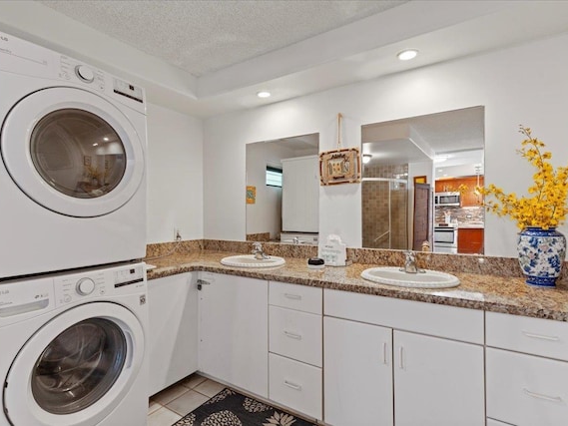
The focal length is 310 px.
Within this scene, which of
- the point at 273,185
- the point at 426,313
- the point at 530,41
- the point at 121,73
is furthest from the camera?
the point at 273,185

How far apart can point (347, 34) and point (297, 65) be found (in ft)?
1.18

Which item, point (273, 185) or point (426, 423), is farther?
point (273, 185)

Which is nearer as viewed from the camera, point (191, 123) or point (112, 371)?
point (112, 371)

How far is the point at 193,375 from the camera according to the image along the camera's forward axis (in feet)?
7.65

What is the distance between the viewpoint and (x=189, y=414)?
1.88 metres

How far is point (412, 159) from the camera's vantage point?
6.73ft

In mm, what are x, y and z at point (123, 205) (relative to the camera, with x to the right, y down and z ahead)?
(-772, -38, 1511)

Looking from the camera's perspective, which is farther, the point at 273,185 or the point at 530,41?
the point at 273,185

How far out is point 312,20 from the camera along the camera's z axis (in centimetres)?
182

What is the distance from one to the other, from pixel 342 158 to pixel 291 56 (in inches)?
30.3

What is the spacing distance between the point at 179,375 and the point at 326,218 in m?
1.50

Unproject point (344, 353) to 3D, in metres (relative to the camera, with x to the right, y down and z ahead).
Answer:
(0.32, 0.74, 1.62)

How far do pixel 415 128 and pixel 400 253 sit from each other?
83 centimetres

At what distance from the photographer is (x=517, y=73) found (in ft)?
5.60

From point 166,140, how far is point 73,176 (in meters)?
1.44

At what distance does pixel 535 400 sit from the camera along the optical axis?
1.18 metres

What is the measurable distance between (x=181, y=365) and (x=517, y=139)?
2.50 metres

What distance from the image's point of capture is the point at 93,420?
1363 millimetres

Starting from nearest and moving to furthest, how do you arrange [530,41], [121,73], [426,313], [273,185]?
[426,313] < [530,41] < [121,73] < [273,185]

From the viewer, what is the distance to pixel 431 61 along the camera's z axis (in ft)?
6.24

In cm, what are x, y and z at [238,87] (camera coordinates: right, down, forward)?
(-34, -94, 233)

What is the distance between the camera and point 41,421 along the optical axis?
3.96 ft
